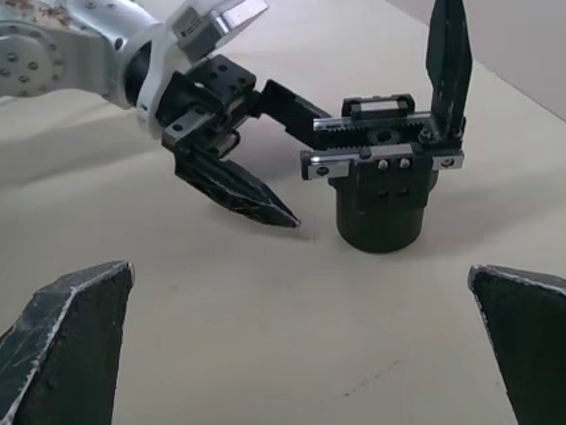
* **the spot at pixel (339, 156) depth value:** 0.24 m
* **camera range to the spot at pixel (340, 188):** 0.26 m
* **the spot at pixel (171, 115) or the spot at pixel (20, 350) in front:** the spot at pixel (20, 350)
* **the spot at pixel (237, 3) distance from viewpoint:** 0.26 m
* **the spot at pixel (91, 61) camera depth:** 0.30 m
